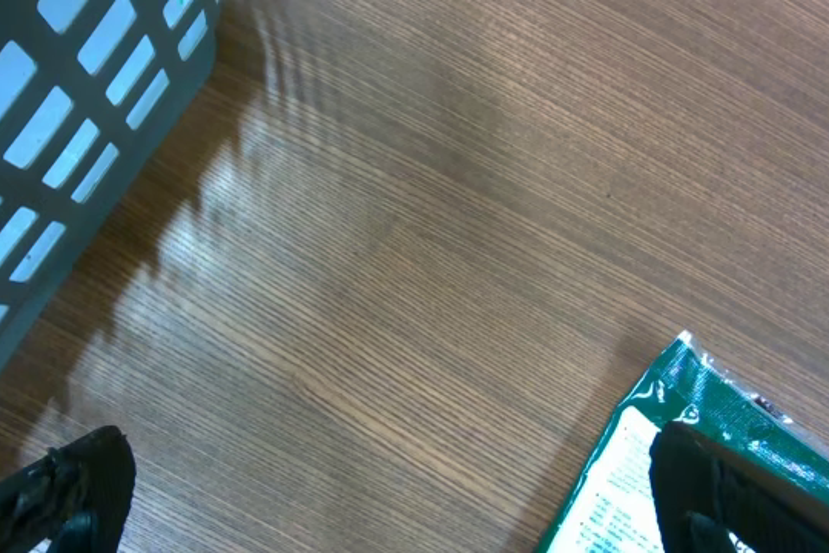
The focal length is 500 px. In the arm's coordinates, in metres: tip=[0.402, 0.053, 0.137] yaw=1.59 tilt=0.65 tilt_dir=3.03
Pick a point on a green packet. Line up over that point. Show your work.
Green packet: at (686, 392)
Spot straight below the gripper: (359, 403)
Offset right in the picture ≈ 0.164 m
Offset up in the picture ≈ 0.006 m
Picture right, in the arm's axes = (cos(yaw), sin(yaw)) = (cos(1.59), sin(1.59)) = (-0.019, 1.000)
Picture up, in the arm's axes = (-sin(yaw), cos(yaw)) = (-1.000, -0.019)
Move = offset right · picture right + offset up · picture up = 0.164 · (-0.019, 1.000) + 0.006 · (-1.000, -0.019) = (-0.009, 0.164) m
New position = tip + move = (0.402, 0.053) + (-0.009, 0.164) = (0.393, 0.217) m
Distance to move = √((-0.009)² + 0.164²) = 0.164 m
Lined up to begin with (within 0.02 m)? 0.164 ≥ 0.02, so no
